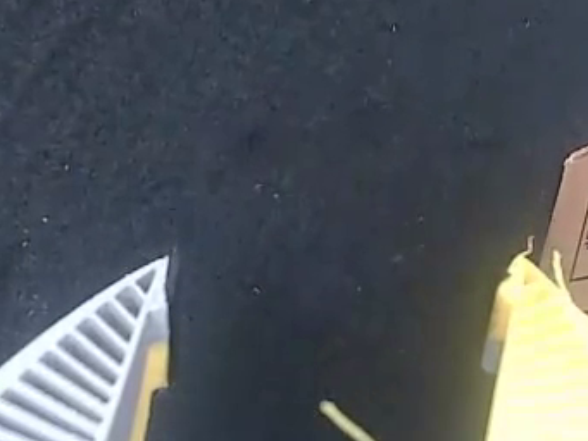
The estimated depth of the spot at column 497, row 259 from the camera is 8.1 in.
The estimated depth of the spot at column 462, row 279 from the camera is 7.9 in.
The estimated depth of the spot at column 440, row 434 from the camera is 7.5 in.
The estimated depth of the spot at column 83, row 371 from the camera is 4.1 in.
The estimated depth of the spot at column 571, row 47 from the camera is 9.0 in.
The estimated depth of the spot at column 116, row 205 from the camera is 7.0 in.
